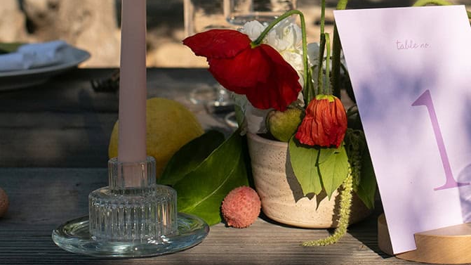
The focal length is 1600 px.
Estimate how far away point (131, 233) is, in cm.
123.7
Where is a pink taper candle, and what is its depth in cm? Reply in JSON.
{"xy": [134, 9], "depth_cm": 118.1}
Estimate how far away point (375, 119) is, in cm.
123.4
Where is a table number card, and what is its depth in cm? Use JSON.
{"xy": [426, 119], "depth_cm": 125.5}
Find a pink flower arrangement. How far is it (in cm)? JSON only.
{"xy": [319, 62], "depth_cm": 127.0}
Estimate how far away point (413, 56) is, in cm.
127.1
